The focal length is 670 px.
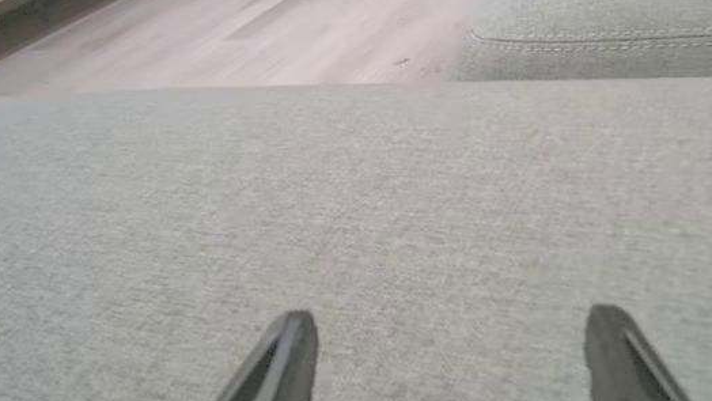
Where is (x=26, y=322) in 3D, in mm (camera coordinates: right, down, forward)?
(-82, 31, 176)

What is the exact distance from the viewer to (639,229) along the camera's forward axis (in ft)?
0.479

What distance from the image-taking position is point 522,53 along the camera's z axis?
426 mm

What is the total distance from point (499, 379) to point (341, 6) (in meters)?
1.778

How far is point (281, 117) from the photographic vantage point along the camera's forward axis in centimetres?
26.5

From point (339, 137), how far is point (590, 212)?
100 millimetres

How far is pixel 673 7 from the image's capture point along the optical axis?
0.385m

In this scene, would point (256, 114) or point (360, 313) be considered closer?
point (360, 313)

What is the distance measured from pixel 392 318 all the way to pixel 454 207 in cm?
4.4

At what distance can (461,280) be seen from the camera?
145 mm

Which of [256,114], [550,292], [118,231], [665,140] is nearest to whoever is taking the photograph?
[550,292]

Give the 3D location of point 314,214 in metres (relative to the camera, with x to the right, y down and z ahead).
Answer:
(-0.011, 0.004, 0.189)

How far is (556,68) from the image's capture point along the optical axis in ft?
1.356

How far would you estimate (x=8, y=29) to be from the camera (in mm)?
2442

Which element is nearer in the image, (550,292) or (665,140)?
(550,292)

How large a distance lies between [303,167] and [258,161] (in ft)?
0.068

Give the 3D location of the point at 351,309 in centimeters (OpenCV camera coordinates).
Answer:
(-0.1, 2.4, 14.6)

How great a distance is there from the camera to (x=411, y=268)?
0.154 metres

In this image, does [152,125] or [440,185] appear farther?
[152,125]

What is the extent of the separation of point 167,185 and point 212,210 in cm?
3.4

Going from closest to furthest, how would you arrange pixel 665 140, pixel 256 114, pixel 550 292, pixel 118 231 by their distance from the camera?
pixel 550 292
pixel 665 140
pixel 118 231
pixel 256 114

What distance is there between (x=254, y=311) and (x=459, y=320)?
4.8 centimetres

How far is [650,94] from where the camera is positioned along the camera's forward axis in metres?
0.207
